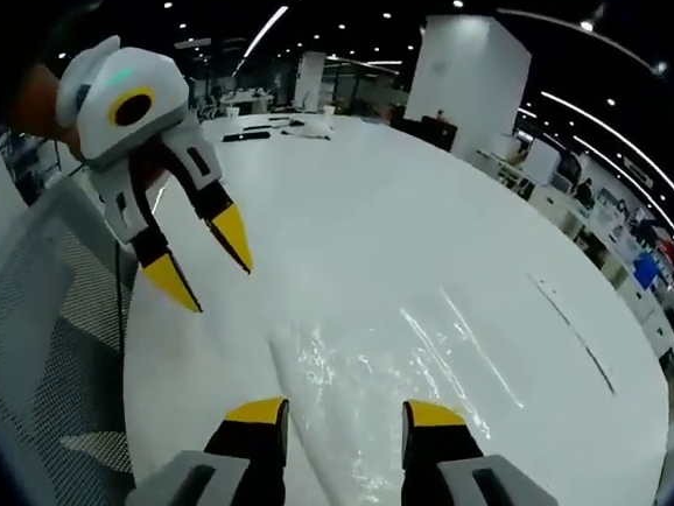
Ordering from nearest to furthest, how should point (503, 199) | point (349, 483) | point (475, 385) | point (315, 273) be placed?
point (349, 483) < point (475, 385) < point (315, 273) < point (503, 199)

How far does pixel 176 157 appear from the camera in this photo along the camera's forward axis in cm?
13.5

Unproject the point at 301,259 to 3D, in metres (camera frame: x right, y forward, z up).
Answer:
(-0.041, 0.285, -0.007)

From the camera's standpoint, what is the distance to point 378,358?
0.646 feet

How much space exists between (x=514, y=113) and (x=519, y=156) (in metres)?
0.869

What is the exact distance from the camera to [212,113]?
143.39 inches

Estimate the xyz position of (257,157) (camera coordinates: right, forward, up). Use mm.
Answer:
(-200, 568, 244)

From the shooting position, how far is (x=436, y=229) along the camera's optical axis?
0.401 m

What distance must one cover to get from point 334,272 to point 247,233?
0.424 ft

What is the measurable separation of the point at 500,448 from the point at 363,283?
0.225 metres

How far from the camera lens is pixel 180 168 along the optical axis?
0.140 m

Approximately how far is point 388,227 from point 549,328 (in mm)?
302

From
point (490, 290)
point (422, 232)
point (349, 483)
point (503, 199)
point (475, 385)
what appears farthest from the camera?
point (503, 199)

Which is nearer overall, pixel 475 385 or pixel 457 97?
pixel 475 385

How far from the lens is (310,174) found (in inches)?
19.95

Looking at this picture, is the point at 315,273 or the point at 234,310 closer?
the point at 234,310

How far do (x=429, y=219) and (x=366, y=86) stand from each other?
238.86 inches

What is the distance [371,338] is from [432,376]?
6.7 cm

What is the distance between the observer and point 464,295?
0.278 meters

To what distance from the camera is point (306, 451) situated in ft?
0.416

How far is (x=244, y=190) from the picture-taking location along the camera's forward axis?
16.25 inches

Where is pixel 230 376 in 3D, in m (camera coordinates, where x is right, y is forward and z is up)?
(-0.085, 0.163, -0.094)

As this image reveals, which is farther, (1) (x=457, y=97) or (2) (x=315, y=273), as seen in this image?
(1) (x=457, y=97)
